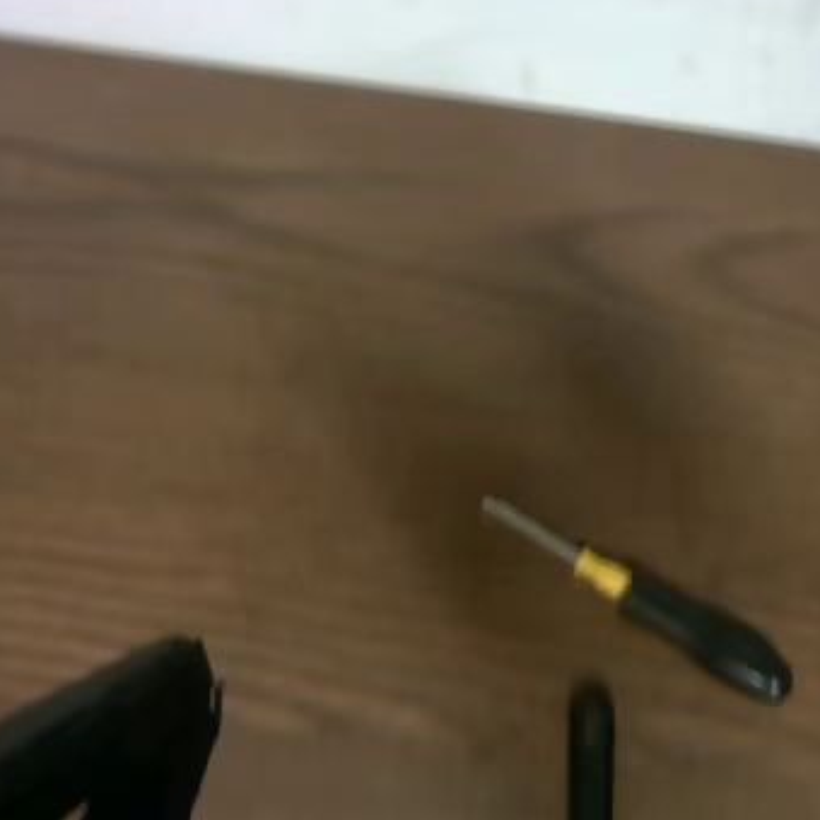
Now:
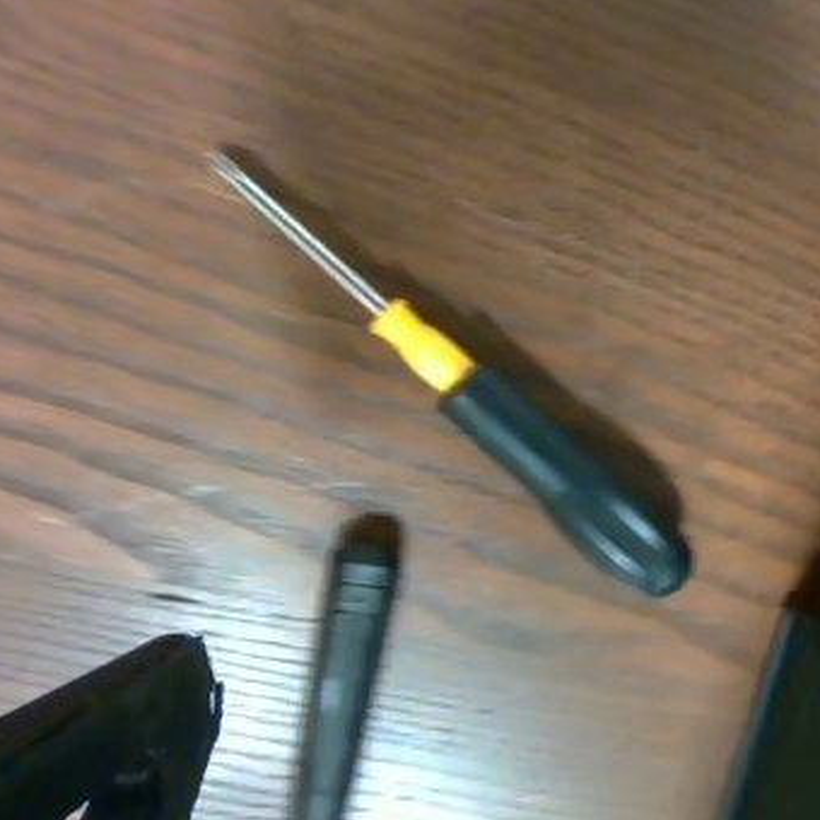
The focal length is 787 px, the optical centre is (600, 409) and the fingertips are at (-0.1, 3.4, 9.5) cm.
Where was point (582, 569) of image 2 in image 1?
[723, 696]
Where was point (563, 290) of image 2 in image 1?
[673, 537]
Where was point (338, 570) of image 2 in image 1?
[574, 721]
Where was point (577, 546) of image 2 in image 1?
[716, 677]
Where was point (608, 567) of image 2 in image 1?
[738, 687]
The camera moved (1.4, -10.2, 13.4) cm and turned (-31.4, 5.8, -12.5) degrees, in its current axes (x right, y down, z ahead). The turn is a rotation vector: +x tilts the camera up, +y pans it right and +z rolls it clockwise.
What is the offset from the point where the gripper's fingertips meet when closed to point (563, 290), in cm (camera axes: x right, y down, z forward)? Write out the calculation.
In image 1: (673, 537)
Lens distortion: small
Corrected for the turn = (673, 537) rotated by (31.4, -5.8, 12.5) degrees = (613, 97)
Disparity in y = 97 - 290 = -193 px
Pixels from centre = 97 - 409 = -312 px
Depth = (focal length · move down - pixels from centre · move ahead) / disparity = (787 · (-10.2) - (-312) · 13.4) / (-193) = (-8027.4 - (-4180.8)) / (-193) = -3846.6 / (-193) = 19.9 cm
Right of the camera = (x - centre x) · depth / focal length = (563 - 600) · 19.9 / 787 = -0.9 cm
Down from the camera = (y - centre y) · depth / focal length = (290 - 409) · 19.9 / 787 = -3.0 cm
From the fingertips = (right, down, depth) - fingertips = (-0.9, -3.0, 19.9) - (-0.1, 3.4, 9.5) = (-0.8, -6.4, 10.4) cm
Between the fingers? no
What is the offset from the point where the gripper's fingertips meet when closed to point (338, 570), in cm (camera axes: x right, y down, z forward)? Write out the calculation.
In image 1: (574, 721)
Lens distortion: small
Corrected for the turn = (574, 721) rotated by (31.4, -5.8, 12.5) degrees = (478, 256)
Disparity in y = 256 - 570 = -314 px
Pixels from centre = 256 - 409 = -153 px
Depth = (focal length · move down - pixels from centre · move ahead) / disparity = (787 · (-10.2) - (-153) · 13.4) / (-314) = (-8027.4 - (-2050.2)) / (-314) = -5977.2 / (-314) = 19.0 cm
Right of the camera = (x - centre x) · depth / focal length = (338 - 600) · 19.0 / 787 = -6.3 cm
Down from the camera = (y - centre y) · depth / focal length = (570 - 409) · 19.0 / 787 = 3.9 cm
From the fingertips = (right, down, depth) - fingertips = (-6.3, 3.9, 19.0) - (-0.1, 3.4, 9.5) = (-6.2, 0.5, 9.5) cm
Between the fingers? no
